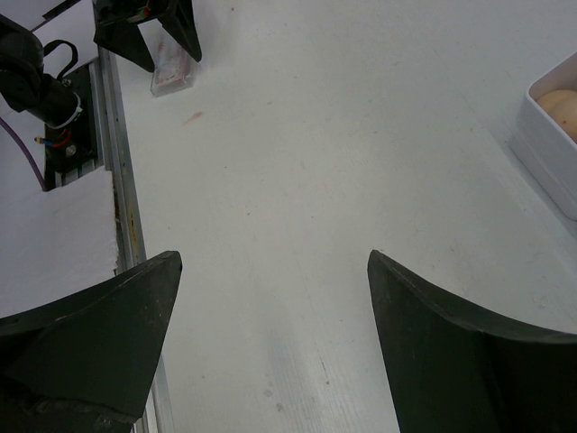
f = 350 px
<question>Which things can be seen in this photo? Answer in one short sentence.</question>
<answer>There is a white table, a white box holding round tan objects, a small clear container, dark gripper fingers and part of another robot arm.</answer>
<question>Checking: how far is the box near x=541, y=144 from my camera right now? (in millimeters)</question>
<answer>~266 millimeters</answer>
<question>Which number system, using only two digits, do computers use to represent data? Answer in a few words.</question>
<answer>The binary system</answer>
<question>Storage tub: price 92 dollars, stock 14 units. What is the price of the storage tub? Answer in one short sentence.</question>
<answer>The storage tub costs 92 dollars.</answer>
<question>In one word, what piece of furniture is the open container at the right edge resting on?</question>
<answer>Table</answer>
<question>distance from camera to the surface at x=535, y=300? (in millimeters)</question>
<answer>~270 millimeters</answer>
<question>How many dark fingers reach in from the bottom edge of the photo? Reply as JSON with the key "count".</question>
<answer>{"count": 2}</answer>
